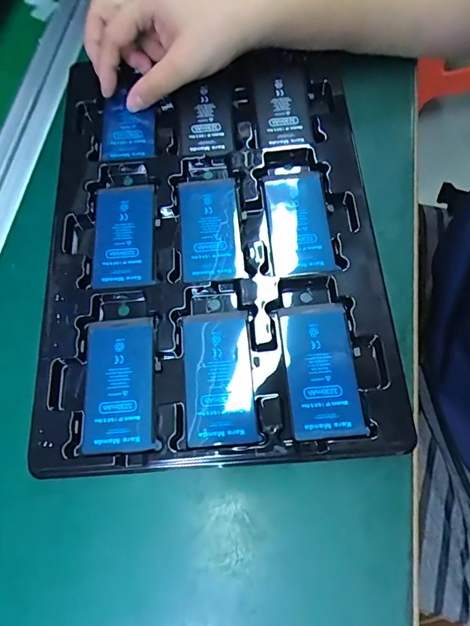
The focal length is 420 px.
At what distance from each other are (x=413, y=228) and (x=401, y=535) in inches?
7.91

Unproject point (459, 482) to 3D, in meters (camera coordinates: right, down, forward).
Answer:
(0.171, 0.129, 0.322)

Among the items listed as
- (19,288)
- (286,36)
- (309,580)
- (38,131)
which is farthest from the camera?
(38,131)

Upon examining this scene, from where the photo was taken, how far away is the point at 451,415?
0.313 m

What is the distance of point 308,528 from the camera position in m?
0.240

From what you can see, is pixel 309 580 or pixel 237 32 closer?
pixel 309 580

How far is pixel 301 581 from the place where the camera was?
232 mm

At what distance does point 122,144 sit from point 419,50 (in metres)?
0.256

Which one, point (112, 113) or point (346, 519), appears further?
point (112, 113)

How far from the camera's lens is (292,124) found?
336 mm

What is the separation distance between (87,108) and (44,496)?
298mm

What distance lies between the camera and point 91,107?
0.353m

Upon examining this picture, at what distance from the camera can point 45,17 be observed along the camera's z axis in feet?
1.502

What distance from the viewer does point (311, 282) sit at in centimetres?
28.7

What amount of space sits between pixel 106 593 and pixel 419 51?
44.9 centimetres

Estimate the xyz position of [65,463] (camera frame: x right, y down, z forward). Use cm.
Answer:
(-9.9, 8.8, 24.6)

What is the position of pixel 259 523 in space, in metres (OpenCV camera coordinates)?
(0.014, 0.121, 0.242)

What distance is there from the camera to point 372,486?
24.6 cm

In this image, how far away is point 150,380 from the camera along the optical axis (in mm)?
269

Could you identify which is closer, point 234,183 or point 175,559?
point 175,559

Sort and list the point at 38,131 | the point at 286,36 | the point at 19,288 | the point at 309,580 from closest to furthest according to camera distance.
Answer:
the point at 309,580, the point at 19,288, the point at 286,36, the point at 38,131

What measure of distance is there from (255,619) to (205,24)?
15.09 inches

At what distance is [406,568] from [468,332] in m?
0.141
